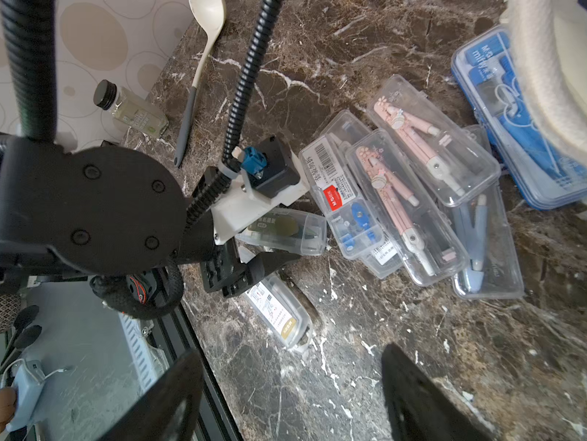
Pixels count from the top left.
### What's the camera-distance offset of pixel (271, 186) beyond pixel (550, 27)?
7.7 cm.

### What's the camera-distance offset of pixel (115, 34) beyond pixel (522, 406)?
29.0 cm.

### What's the camera-distance offset of pixel (164, 136) beyond pixel (197, 288)?
10.5 cm.

### how far away is pixel (452, 16) from the camera in this shot
25.8 cm.

